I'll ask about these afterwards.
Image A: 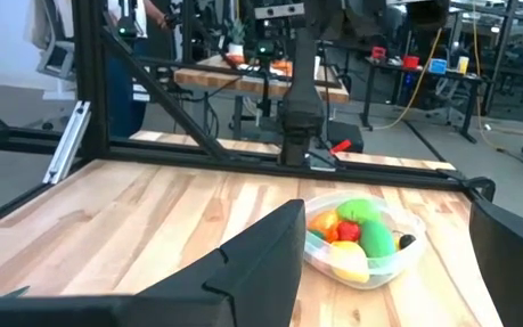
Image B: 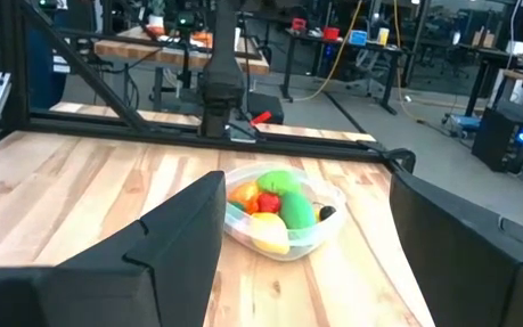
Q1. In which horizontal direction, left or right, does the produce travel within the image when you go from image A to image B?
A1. left

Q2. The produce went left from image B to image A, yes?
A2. no

